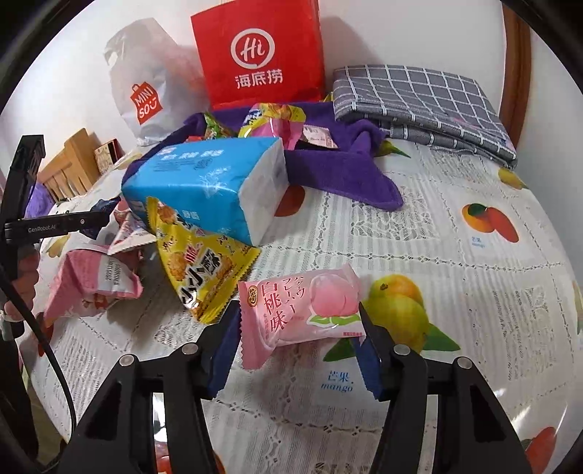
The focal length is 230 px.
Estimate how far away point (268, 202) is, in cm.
18.6
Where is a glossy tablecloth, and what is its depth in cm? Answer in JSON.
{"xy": [474, 292], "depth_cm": 12.8}
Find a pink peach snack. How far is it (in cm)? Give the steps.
Pixel: (302, 314)
Edges: (241, 326), (358, 308)
Size in pixels = √((358 - 241)² + (326 - 308)²) = 118 px
Physical size ≈ 5.4 cm
Depth = focal length × physical size / size in pixels = 230 × 5.4 / 118 = 10.5 cm
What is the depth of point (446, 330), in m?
0.12
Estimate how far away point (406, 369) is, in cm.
6.1
